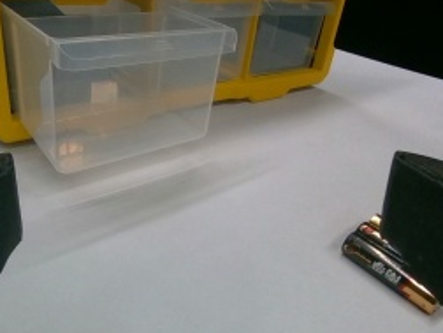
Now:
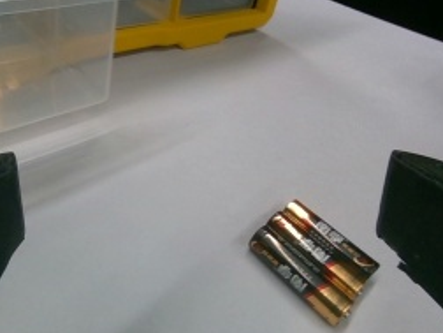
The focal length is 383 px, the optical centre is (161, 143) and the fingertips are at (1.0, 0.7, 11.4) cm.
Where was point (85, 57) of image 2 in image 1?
[185, 103]
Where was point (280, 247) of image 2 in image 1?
[371, 247]
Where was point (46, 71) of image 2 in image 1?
[146, 116]
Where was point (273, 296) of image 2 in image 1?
[369, 289]
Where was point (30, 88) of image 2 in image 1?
[134, 130]
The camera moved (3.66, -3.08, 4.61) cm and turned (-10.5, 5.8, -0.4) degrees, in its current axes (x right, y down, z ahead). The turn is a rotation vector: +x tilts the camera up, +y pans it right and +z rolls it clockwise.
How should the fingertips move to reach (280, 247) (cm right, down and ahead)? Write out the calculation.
Same point in image 1: (371, 247)
Lens distortion: small
Corrected for the turn = (371, 247) rotated by (10.5, -5.8, 0.4) degrees = (317, 173)
Disparity in y = 173 - 247 = -74 px
Pixels from centre = 173 - 143 = 30 px
Depth = (focal length * move down - pixels from centre * move ahead) / disparity = (383 * (-3.08) - 30 * 4.61) / (-74) = (-1179.64 - 138.3) / (-74) = -1317.94 / (-74) = 17.8 cm
Right of the camera = (x - centre x) * depth / focal length = (280 - 161) * 17.8 / 383 = 5.5 cm
Down from the camera = (y - centre y) * depth / focal length = (247 - 143) * 17.8 / 383 = 4.8 cm
Offset = (right, down, depth) - fingertips = (5.5, 4.8, 17.8) - (1.0, 0.7, 11.4) = (4.5, 4.1, 6.4) cm
Between the fingers? no
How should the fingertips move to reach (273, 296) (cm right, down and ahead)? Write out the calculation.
Same point in image 1: (369, 289)
Lens distortion: small
Corrected for the turn = (369, 289) rotated by (10.5, -5.8, 0.4) degrees = (312, 209)
Disparity in y = 209 - 296 = -87 px
Pixels from centre = 209 - 143 = 66 px
Depth = (focal length * move down - pixels from centre * move ahead) / disparity = (383 * (-3.08) - 66 * 4.61) / (-87) = (-1179.64 - 304.26) / (-87) = -1483.9 / (-87) = 17.1 cm
Right of the camera = (x - centre x) * depth / focal length = (273 - 161) * 17.1 / 383 = 5.0 cm
Down from the camera = (y - centre y) * depth / focal length = (296 - 143) * 17.1 / 383 = 6.8 cm
Offset = (right, down, depth) - fingertips = (5.0, 6.8, 17.1) - (1.0, 0.7, 11.4) = (4.0, 6.1, 5.7) cm
Between the fingers? no
